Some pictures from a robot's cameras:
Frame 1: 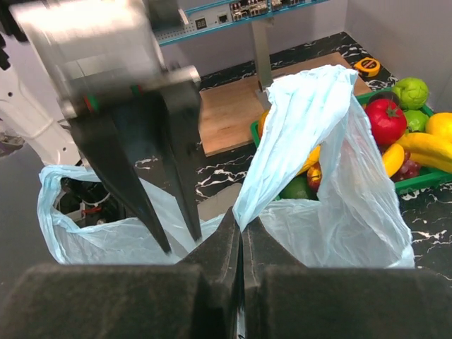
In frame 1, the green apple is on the right.
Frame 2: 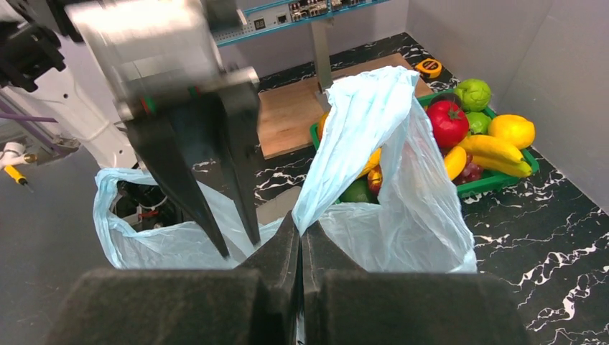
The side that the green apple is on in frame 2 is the right.
